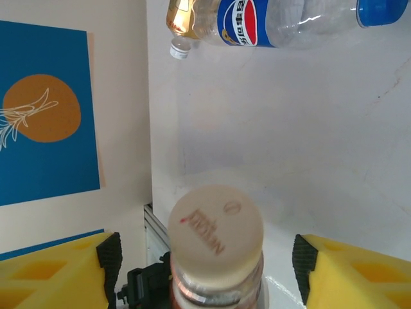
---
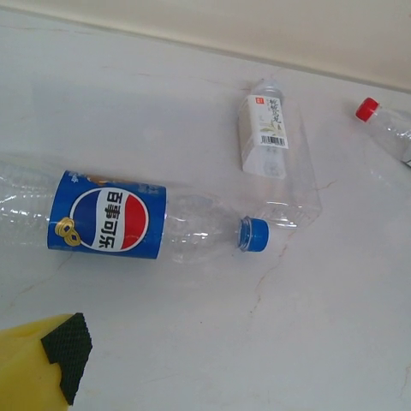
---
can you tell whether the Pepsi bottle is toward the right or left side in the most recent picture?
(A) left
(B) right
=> (A) left
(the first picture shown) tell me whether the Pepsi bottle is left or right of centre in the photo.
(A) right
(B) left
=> (A) right
